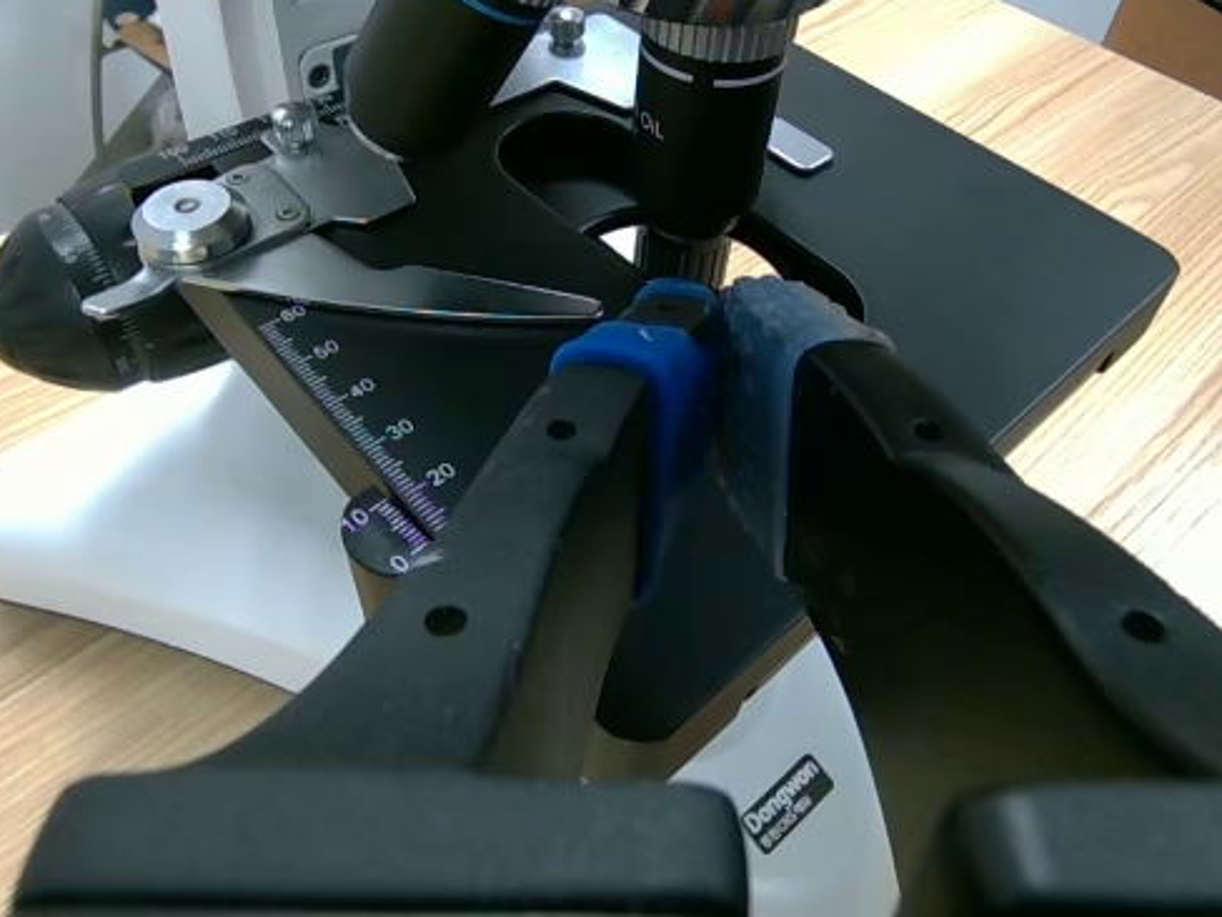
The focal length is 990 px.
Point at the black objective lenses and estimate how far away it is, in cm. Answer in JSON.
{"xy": [477, 16], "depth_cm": 13.4}
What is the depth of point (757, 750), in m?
0.234
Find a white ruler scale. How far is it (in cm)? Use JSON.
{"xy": [361, 419], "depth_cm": 13.9}
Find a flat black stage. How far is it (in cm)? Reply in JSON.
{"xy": [950, 241], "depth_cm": 17.7}
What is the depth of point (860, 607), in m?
0.100
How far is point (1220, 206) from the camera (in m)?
0.511
